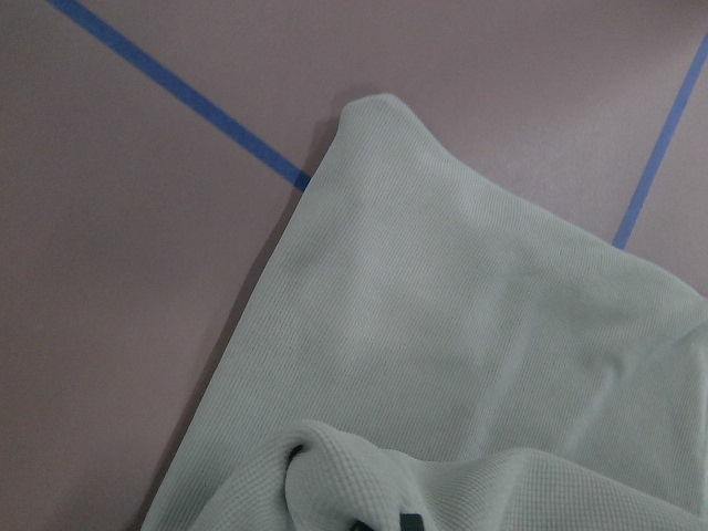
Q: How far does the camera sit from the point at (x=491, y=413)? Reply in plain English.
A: The distance between the camera and the point at (x=491, y=413) comes out to 29.8 cm.
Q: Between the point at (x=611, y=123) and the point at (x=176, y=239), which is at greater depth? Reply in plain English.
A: Of the pair the point at (x=611, y=123) and the point at (x=176, y=239), the one farther out is the point at (x=611, y=123).
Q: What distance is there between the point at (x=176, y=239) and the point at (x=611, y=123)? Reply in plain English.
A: The actual distance between the point at (x=176, y=239) and the point at (x=611, y=123) is close to 30.9 cm.
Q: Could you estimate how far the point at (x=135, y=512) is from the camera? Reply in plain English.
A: The point at (x=135, y=512) is at a depth of 23.8 cm.
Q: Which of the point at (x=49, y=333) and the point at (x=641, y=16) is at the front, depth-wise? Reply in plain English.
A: Weighing the point at (x=49, y=333) against the point at (x=641, y=16) for camera distance, the nearer is the point at (x=49, y=333).
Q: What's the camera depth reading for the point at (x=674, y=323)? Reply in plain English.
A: The point at (x=674, y=323) lies at roughly 35.1 cm from the camera.
